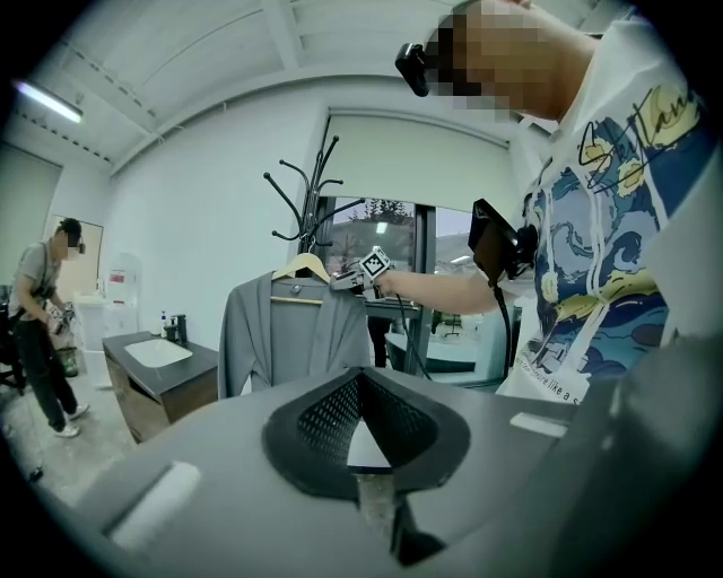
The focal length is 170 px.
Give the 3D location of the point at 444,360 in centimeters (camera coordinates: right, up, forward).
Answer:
(75.3, -67.6, 139.9)

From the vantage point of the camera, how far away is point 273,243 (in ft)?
2.726

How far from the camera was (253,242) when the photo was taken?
840 mm

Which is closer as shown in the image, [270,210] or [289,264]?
[289,264]

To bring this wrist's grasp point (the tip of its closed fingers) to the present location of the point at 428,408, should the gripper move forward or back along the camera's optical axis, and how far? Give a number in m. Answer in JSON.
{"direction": "back", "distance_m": 0.055}

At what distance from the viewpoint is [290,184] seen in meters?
0.838

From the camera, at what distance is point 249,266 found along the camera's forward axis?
32.88 inches

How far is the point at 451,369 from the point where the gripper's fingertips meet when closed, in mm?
1681

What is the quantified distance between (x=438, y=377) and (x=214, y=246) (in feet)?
6.493

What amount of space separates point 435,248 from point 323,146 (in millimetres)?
1074

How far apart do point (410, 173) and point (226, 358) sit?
1345 mm

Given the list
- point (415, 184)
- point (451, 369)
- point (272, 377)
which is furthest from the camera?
point (451, 369)

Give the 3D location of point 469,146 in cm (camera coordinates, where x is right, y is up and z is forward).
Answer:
(84.4, 110.9, 98.1)

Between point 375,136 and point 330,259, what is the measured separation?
0.973 meters

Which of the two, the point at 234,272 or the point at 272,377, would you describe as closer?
the point at 272,377

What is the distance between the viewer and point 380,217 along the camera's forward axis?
112.1 centimetres

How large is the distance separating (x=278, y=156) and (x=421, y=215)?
3.285 ft

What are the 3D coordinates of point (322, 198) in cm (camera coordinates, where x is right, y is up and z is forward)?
(-27.3, 61.6, 108.9)

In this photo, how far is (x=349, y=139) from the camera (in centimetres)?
100.8

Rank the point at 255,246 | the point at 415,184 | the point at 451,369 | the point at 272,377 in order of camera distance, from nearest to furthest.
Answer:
the point at 272,377
the point at 255,246
the point at 415,184
the point at 451,369

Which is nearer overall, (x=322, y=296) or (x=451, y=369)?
(x=322, y=296)

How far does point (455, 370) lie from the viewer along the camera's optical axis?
4.543 ft

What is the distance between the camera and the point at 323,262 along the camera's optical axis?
1.125 metres

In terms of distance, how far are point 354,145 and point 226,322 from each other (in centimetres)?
130.3

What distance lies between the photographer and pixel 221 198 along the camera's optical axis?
86.6cm

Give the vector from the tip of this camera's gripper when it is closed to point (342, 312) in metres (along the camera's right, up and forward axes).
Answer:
(-0.071, -0.031, 0.449)

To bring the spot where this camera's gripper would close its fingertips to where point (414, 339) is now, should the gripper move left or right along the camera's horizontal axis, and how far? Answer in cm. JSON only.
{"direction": "right", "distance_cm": 32.9}
